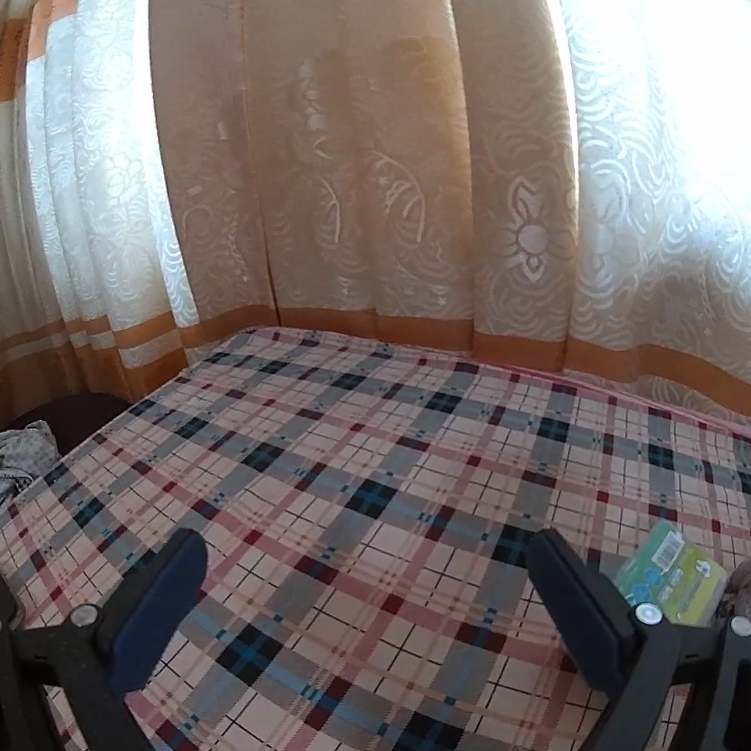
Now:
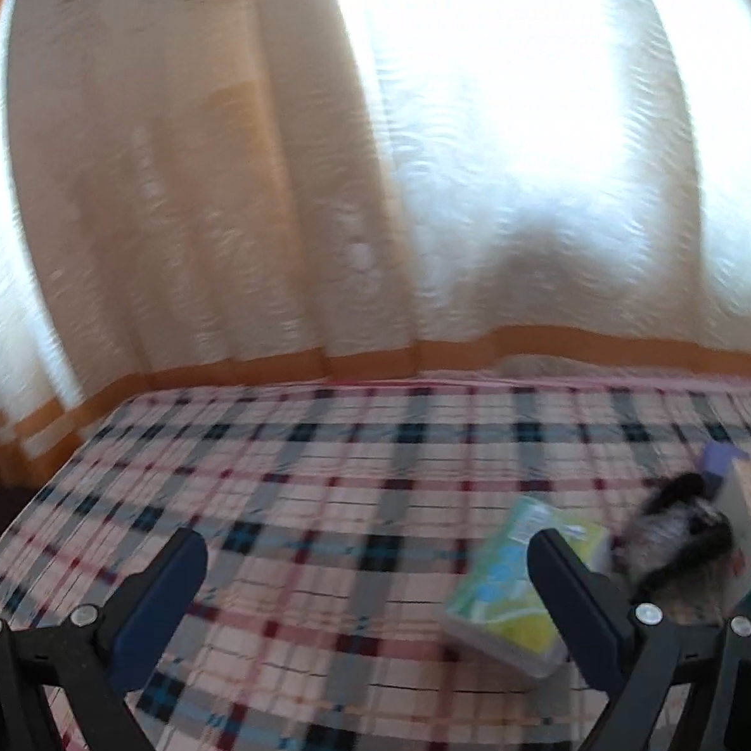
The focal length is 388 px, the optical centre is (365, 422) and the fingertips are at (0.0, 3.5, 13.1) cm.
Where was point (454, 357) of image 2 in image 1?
[601, 363]
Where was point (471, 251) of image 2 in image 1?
[641, 262]
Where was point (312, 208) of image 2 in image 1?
[496, 179]
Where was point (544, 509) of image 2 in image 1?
[680, 539]
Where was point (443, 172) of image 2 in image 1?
[630, 176]
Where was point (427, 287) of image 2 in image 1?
[594, 287]
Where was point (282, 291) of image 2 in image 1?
[444, 254]
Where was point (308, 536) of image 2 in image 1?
[444, 513]
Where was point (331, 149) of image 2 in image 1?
[526, 124]
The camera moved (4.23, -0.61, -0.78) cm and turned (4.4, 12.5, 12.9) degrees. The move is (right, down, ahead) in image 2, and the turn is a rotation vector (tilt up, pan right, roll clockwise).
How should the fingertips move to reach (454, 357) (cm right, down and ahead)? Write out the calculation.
In image 1: (601, 363)
Lens distortion: too large to triangulate
Depth ≈ 32.7 cm
Right of the camera ≈ 7.7 cm
Down from the camera ≈ -5.6 cm
From the fingertips = (right, down, depth) - fingertips = (7.7, -5.6, 32.7) - (0.0, 3.5, 13.1) = (7.7, -9.1, 19.6) cm
Would the fingertips close on that exact spot? no
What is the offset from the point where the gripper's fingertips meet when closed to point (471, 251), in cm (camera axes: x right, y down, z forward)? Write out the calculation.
In image 1: (641, 262)
Lens distortion: too large to triangulate
Depth ≈ 27.7 cm
Right of the camera ≈ 8.3 cm
Down from the camera ≈ -13.4 cm
From the fingertips = (right, down, depth) - fingertips = (8.3, -13.4, 27.7) - (0.0, 3.5, 13.1) = (8.3, -16.9, 14.6) cm
Would the fingertips close on that exact spot? no
